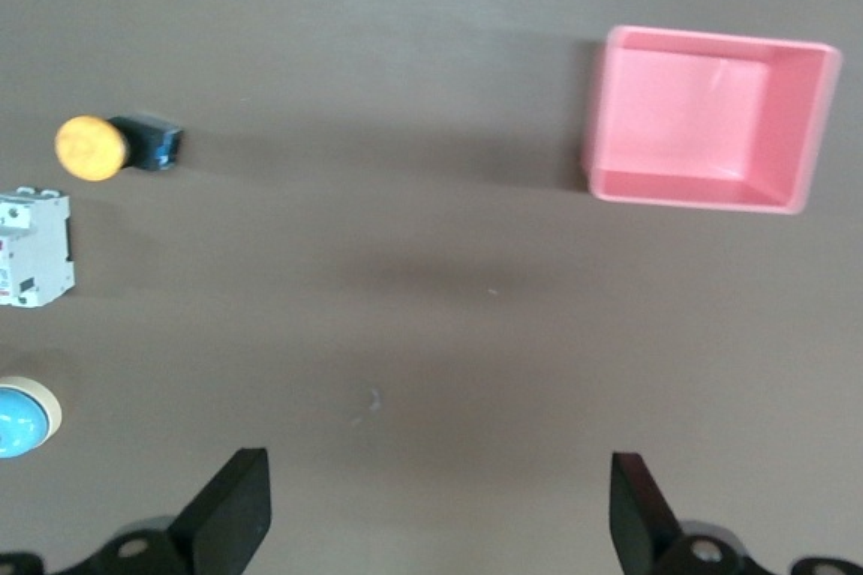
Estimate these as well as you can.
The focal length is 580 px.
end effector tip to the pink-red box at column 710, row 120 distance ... 0.37 m
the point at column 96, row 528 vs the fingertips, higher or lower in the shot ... lower
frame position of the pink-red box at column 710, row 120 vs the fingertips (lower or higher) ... higher
